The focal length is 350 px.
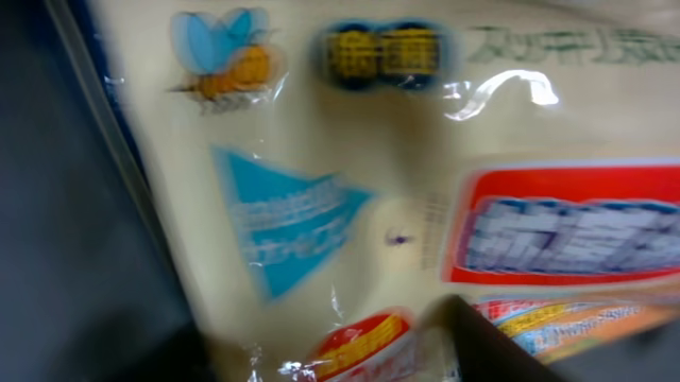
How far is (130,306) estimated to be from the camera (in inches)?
3.73

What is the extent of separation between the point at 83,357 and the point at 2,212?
0.143ft

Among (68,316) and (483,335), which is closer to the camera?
(483,335)

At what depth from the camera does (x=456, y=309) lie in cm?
8.4

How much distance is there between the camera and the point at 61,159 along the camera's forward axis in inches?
3.27

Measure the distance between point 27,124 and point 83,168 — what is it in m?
0.015

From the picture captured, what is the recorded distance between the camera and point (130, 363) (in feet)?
0.321

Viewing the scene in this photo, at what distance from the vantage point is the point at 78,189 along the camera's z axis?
0.085 meters

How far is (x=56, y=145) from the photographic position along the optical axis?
8.2 centimetres

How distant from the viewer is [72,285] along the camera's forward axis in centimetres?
9.1

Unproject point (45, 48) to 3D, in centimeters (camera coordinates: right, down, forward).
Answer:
(-6.9, -3.3, 7.9)

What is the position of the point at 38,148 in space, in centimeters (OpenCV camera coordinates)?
(-7.2, -1.0, 8.1)

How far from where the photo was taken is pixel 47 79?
80 mm

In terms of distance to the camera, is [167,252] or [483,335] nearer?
[483,335]

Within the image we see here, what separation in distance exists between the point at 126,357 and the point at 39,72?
0.077 m
